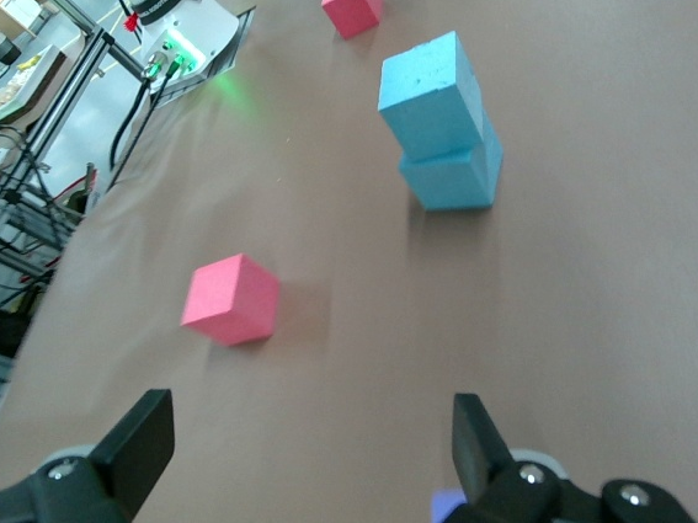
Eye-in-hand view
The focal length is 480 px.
How far across, left or right, is the resting block located at [232, 295] from the jaws, in meters?
0.087 to the left
Which way is the blue block located at [429, 91] from the hand, and how far along each of the hand's axes, in meters?
0.065 to the right, 0.132 up and 0.164 forward
How far back from the lens is the resting block located at [232, 295], in meters? Leave out the unit.
0.409
